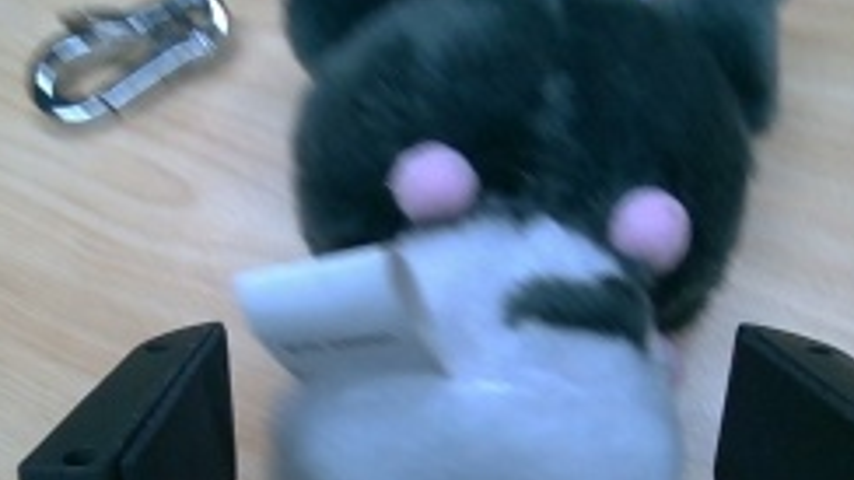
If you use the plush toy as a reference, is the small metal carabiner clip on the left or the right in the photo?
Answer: left
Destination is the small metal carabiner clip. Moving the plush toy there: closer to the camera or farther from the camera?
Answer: farther
